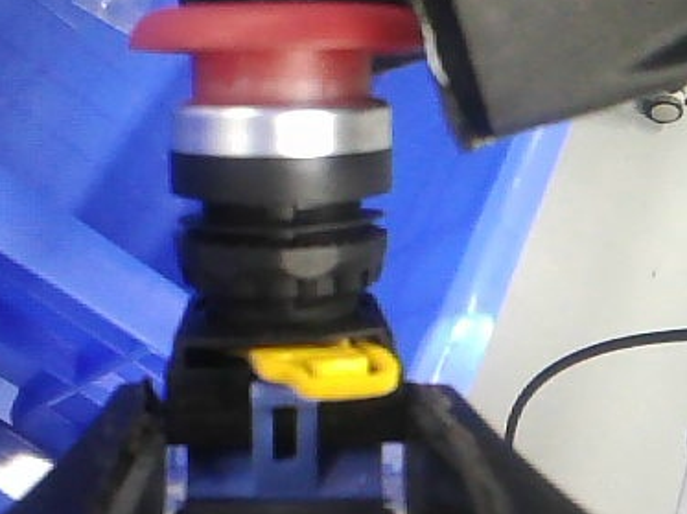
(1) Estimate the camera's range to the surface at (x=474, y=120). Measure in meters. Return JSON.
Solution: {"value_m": 0.088}
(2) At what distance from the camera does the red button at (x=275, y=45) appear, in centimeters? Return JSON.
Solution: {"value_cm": 9.9}
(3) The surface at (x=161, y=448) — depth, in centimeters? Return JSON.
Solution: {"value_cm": 10.0}
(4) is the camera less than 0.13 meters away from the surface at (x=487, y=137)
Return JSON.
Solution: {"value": true}
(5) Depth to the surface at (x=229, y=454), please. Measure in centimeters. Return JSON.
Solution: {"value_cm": 10.9}
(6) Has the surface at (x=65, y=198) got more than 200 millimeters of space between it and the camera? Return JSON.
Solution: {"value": true}
